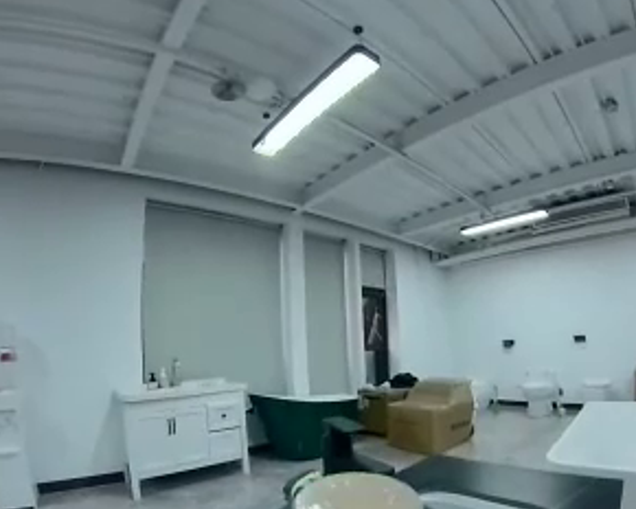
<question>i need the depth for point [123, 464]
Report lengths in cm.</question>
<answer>222.2cm</answer>
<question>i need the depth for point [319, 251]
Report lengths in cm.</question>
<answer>427.7cm</answer>
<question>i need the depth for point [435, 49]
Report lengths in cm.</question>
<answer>200.7cm</answer>
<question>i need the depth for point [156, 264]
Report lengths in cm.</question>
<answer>302.8cm</answer>
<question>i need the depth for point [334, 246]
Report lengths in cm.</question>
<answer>445.8cm</answer>
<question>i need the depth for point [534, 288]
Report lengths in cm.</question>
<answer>442.1cm</answer>
